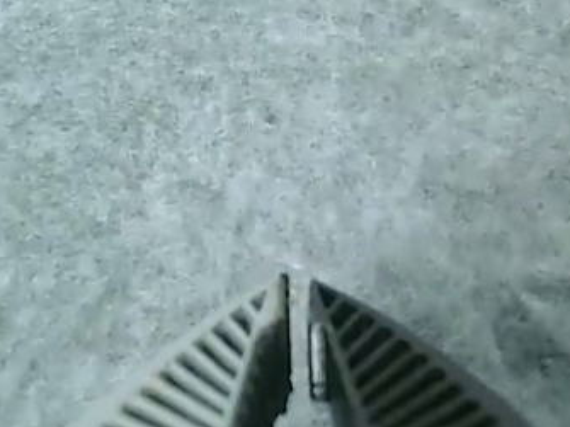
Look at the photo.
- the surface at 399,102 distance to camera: 204 mm
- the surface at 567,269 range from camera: 181 mm
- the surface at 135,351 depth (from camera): 183 mm
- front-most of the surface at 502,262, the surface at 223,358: the surface at 223,358
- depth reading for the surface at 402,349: 114 mm
